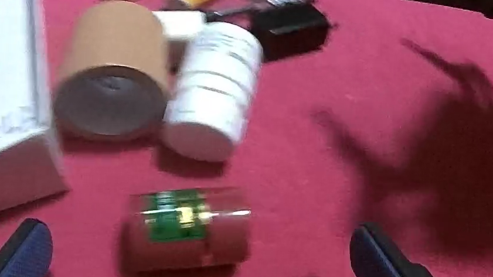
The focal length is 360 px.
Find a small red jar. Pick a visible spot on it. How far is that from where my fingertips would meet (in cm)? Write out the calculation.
Where the fingertips would meet: at (199, 222), depth: about 13.1 cm
Small red jar: at (187, 236), depth: about 11.4 cm
Forward = object depth - fingertip depth = 11.4 - 13.1 = -1.7 cm
Right of the fingertips: about -0.4 cm
Down from the fingertips: about 0.0 cm
Total distance = sqrt(forward^2 + right^2 + down^2) = sqrt((-1.7)^2 + (-0.4)^2 + 0.0^2) = 1.7 cm
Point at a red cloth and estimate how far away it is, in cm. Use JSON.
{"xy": [322, 154], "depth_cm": 16.5}
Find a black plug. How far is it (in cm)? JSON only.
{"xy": [293, 28], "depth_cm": 19.6}
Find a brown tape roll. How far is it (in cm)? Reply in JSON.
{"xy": [114, 71], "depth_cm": 13.3}
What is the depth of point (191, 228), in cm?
11.4
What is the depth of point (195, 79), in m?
0.148
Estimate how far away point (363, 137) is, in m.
0.172
